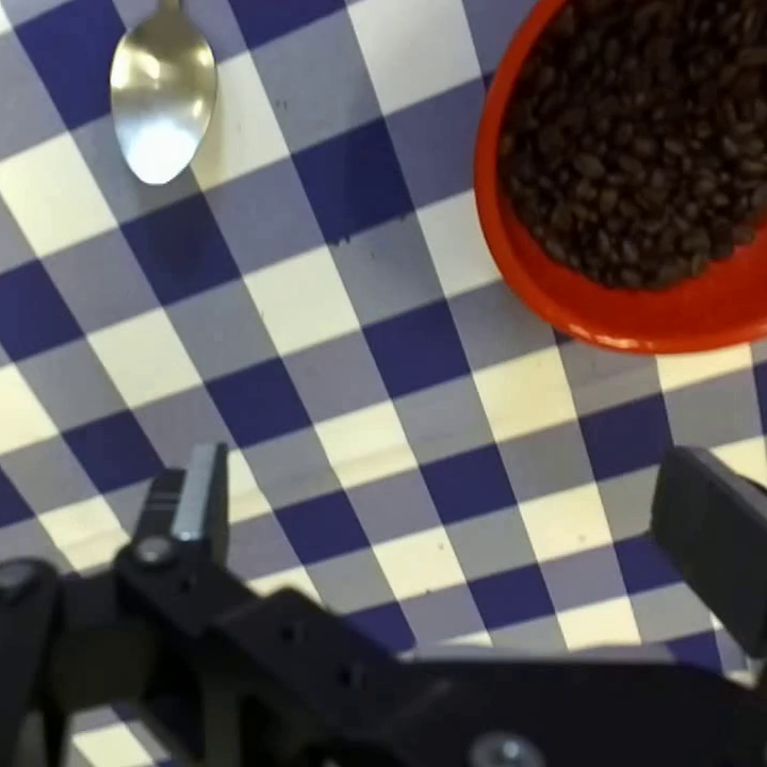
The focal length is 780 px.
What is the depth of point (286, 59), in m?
0.308
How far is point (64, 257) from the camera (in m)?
0.354
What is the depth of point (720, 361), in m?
0.367
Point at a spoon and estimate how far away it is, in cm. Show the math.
Position in the image: (165, 60)
Opposite edges: (111, 92), (216, 92)
Size in the image = 216 − 111 = 105 px
Actual size ≈ 4.1 cm
Distance = focal length × actual size / size in the image = 780 × 4.1 / 105 = 30.5 cm
